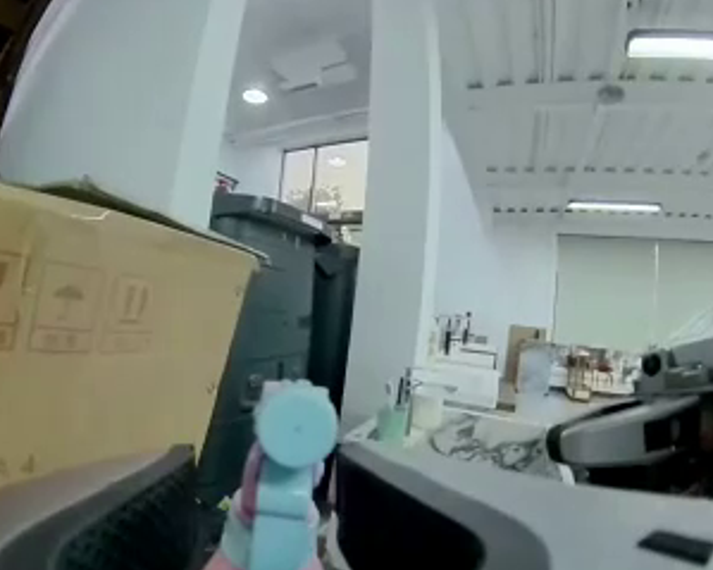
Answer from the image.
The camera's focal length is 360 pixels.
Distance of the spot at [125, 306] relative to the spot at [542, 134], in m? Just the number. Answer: 4.03
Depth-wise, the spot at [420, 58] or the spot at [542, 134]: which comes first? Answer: spot at [420, 58]
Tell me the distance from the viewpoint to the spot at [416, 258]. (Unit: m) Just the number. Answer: 1.27
